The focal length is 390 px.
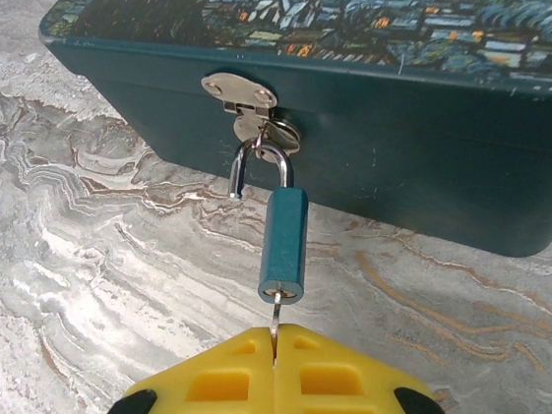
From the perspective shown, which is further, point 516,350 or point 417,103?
point 516,350

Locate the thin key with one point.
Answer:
(276, 310)

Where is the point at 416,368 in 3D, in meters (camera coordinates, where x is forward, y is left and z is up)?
(0.115, -0.042, -0.048)

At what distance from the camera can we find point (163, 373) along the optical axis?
0.071m

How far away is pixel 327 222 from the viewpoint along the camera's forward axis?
14.7cm

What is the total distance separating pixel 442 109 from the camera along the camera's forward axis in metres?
0.076

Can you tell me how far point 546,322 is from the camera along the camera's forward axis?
4.40 inches

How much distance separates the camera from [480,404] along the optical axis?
10.7 cm

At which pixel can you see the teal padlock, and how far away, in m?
(283,244), 0.090 m

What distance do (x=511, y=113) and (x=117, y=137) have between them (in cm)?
18.9

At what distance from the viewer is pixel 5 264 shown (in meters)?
0.185

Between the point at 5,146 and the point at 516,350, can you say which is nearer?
the point at 516,350

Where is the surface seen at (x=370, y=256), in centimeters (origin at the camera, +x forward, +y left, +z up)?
(13.6, -3.3, -1.7)

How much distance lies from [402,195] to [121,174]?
0.139 meters

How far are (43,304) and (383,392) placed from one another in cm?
15.9

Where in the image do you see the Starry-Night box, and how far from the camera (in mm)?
(416, 162), 99 mm

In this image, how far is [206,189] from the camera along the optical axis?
0.171 metres

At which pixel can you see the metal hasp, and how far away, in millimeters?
(240,94), 100 millimeters

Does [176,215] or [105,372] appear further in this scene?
[176,215]

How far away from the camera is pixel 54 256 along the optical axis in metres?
0.178

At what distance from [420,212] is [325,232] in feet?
0.121
